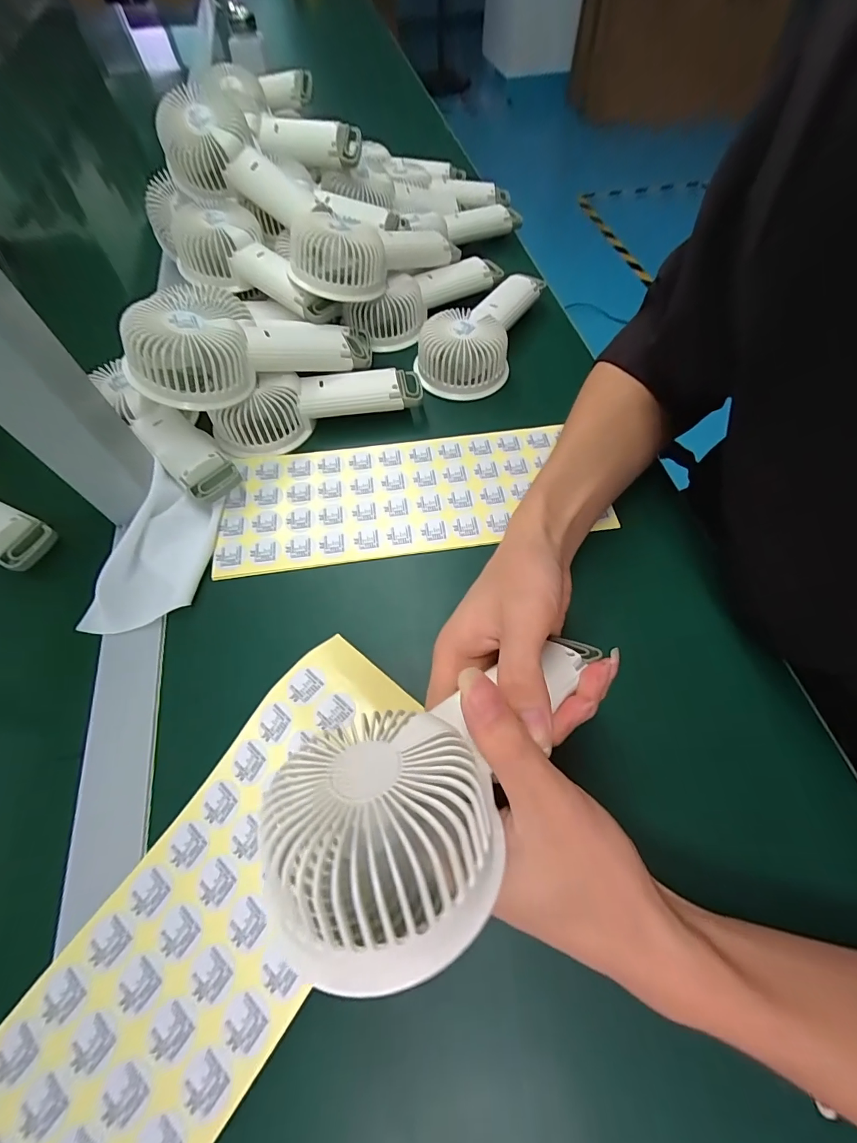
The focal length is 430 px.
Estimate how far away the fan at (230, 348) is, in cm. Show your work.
Opposite edges: (119, 320), (370, 364)
Physical span ≈ 21.0 cm
Span in pixels = √((370 − 119)² + (364 − 320)²) = 255 px
Depth = focal length × physical span ÷ span in pixels = 430 × 21.0 ÷ 255 = 35.4 cm
